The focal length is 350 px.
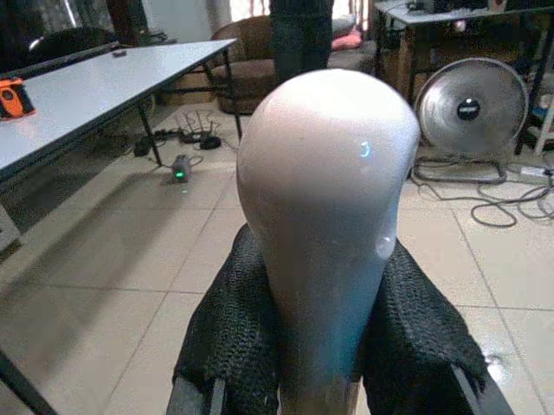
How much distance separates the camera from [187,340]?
2.46 inches

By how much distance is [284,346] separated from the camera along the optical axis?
0.07 m

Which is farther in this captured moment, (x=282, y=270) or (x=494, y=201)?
(x=494, y=201)

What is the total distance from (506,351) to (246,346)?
107.1 cm

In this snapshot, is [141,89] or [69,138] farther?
[141,89]

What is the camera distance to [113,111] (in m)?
0.81

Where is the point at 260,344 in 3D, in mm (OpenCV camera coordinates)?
(-3, 23, 60)

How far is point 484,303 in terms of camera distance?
3.304 ft

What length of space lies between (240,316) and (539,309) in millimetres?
1194

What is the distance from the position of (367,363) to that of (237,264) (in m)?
0.03

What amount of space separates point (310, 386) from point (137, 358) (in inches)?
41.91

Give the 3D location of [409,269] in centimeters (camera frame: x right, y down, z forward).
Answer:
(2.5, 1.2, 6.8)

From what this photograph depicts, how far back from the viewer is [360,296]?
5.8 cm

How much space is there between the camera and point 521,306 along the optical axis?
3.233ft

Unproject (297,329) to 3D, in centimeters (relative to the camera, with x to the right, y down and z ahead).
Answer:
(0.3, 2.2, 6.2)

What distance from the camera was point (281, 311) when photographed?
0.06 metres

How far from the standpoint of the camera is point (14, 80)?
0.82m

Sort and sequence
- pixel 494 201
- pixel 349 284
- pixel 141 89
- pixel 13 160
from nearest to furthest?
pixel 349 284 < pixel 13 160 < pixel 141 89 < pixel 494 201

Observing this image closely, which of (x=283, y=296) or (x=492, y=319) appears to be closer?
(x=283, y=296)

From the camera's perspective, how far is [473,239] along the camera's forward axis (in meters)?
1.22

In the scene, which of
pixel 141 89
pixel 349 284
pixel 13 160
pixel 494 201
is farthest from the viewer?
pixel 494 201
